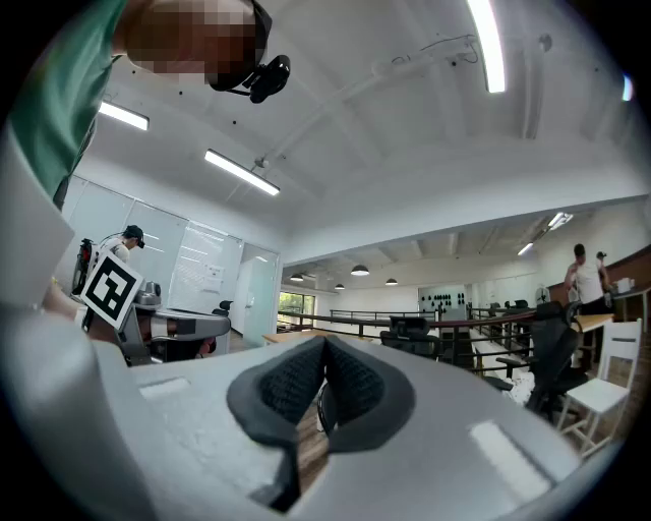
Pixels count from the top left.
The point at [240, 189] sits 275.8 cm from the camera.
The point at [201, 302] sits 216.4 cm from the camera.
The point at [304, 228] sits 370.6 cm from the camera.
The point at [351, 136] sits 215.0 cm from the camera.
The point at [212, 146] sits 192.7 cm from the camera.
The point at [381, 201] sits 247.1 cm from the camera.
